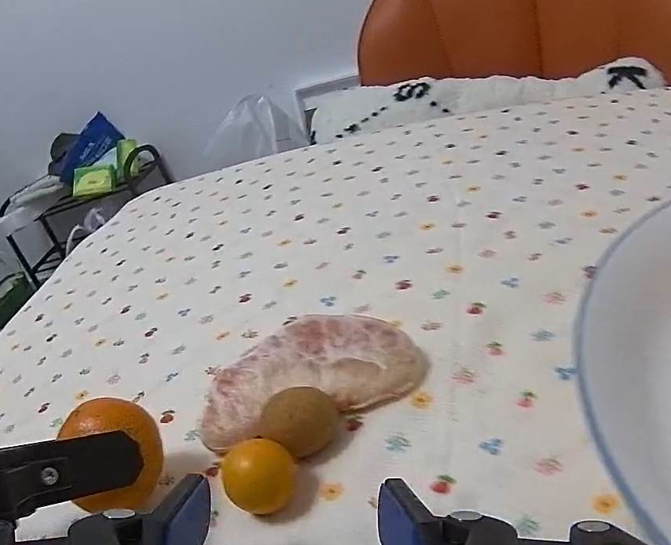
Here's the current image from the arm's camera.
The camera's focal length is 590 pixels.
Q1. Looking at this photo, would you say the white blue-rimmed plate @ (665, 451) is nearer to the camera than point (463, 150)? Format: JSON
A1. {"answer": true}

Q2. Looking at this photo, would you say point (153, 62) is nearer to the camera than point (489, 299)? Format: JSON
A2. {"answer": false}

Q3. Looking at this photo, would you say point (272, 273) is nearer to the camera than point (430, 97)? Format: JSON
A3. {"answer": true}

